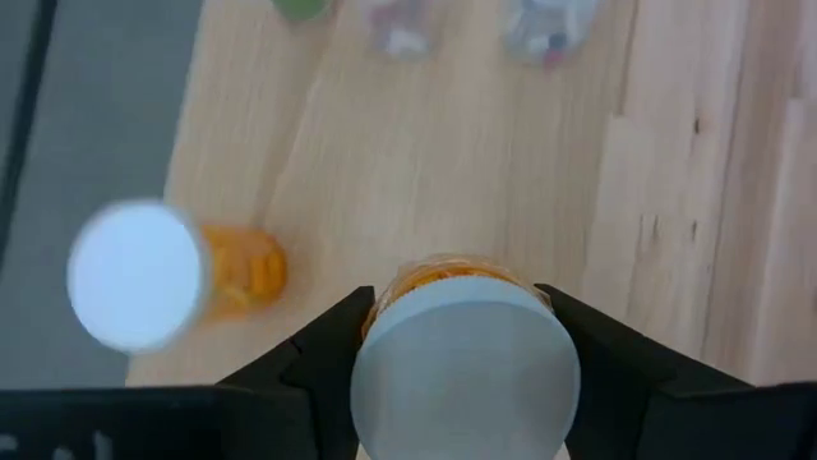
end effector lateral offset to the white cap at x=141, y=256: left: 9.3cm
the white cap at x=141, y=256 distance along gripper axis: 1.9cm
